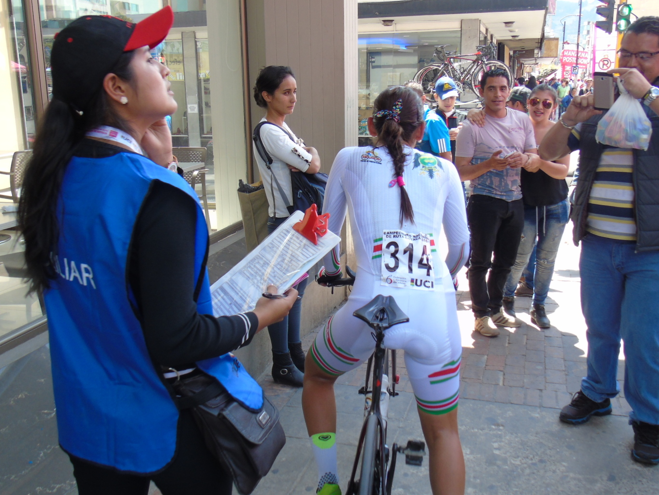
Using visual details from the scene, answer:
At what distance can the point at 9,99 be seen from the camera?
3.16 m

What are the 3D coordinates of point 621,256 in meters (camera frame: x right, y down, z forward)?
(1.57, 0.05, 3.31)

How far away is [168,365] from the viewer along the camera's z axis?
1340mm

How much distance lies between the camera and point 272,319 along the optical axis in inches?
62.5

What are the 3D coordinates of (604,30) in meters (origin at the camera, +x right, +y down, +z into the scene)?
(8.02, -6.33, 18.05)

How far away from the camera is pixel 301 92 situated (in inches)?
200

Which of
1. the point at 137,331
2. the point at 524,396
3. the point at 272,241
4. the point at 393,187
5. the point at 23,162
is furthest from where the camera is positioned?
the point at 524,396

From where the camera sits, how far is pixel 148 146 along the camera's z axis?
1.71 m

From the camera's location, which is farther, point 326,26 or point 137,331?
point 326,26

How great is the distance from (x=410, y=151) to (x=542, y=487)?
6.18ft

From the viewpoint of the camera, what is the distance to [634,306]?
10.7 ft

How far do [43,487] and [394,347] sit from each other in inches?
63.9

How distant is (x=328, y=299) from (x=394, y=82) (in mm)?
16866

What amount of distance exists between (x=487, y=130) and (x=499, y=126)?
0.09 metres

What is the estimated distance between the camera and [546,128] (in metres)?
5.76

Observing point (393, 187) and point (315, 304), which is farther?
point (315, 304)

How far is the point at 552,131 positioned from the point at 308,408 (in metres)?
2.16

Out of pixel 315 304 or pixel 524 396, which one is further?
pixel 315 304

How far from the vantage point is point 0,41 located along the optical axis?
3087 millimetres

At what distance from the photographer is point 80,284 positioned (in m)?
1.35

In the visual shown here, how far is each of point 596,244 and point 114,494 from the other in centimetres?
288

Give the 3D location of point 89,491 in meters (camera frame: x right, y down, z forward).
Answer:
(-0.61, 0.62, 1.52)

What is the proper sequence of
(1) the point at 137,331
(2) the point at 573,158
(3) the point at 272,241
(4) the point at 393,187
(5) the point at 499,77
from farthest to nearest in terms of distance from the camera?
(2) the point at 573,158 > (5) the point at 499,77 > (4) the point at 393,187 > (3) the point at 272,241 > (1) the point at 137,331
